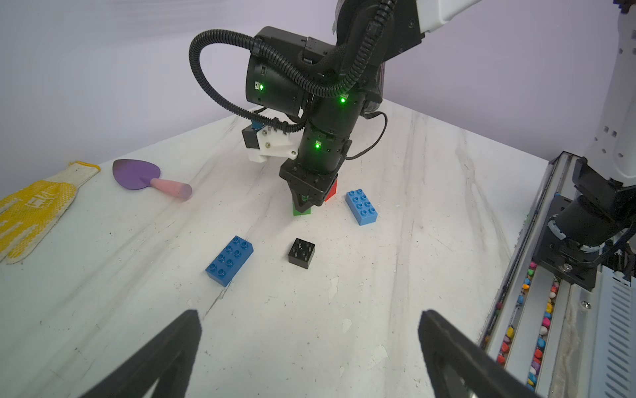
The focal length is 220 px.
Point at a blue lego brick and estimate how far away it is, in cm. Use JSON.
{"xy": [237, 252], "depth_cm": 33.3}
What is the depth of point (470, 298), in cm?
31.7
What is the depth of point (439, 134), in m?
0.628
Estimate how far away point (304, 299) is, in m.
0.309
